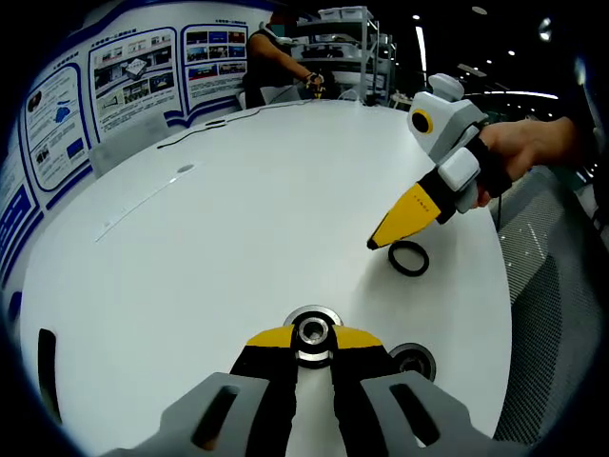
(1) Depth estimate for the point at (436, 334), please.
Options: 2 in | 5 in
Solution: 5 in
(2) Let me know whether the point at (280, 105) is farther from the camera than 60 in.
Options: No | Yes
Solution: No
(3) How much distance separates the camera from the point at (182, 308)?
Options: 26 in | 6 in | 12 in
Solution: 6 in
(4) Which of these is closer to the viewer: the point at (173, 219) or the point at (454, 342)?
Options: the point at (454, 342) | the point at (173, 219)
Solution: the point at (454, 342)
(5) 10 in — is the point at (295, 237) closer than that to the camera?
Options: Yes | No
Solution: Yes
